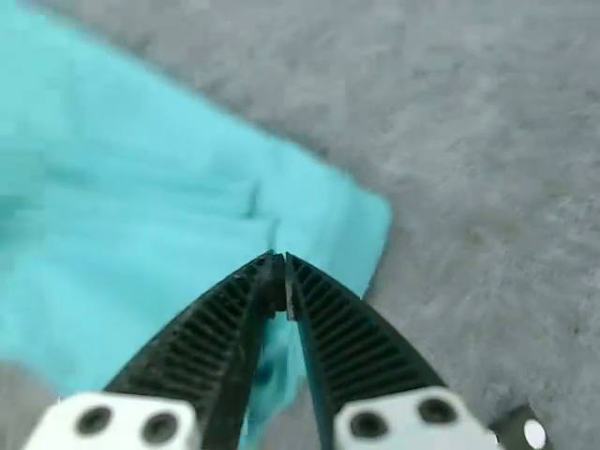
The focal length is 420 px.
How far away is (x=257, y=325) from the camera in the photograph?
11.4 centimetres

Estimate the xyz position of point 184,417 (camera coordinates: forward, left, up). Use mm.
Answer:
(74, 19, -34)

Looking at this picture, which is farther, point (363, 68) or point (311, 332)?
point (363, 68)

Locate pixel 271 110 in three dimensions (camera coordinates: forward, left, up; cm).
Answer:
(16.9, 0.9, 4.3)

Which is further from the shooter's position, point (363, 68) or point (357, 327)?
point (363, 68)

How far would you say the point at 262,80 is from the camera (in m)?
0.167

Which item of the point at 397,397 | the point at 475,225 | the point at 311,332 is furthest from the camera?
the point at 475,225

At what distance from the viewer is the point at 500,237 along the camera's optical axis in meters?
0.186

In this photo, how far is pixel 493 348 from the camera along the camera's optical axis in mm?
193

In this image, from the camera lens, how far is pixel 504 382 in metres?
0.196

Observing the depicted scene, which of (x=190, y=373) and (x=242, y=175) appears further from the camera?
(x=242, y=175)

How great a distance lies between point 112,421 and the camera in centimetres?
7.4

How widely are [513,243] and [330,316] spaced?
120 mm

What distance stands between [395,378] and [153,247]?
0.109 meters

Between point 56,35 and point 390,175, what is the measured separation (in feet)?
0.451

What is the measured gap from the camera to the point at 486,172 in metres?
0.181

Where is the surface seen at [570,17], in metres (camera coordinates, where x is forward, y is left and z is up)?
(0.175, -0.114, 0.083)

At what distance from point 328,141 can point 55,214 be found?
0.360ft

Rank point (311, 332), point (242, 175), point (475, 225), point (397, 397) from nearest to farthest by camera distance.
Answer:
point (397, 397)
point (311, 332)
point (242, 175)
point (475, 225)

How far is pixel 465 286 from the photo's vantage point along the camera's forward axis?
187 millimetres

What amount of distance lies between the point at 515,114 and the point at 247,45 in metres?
0.114

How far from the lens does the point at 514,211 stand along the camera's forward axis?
18.5cm

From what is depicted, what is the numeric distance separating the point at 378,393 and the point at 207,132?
115 millimetres
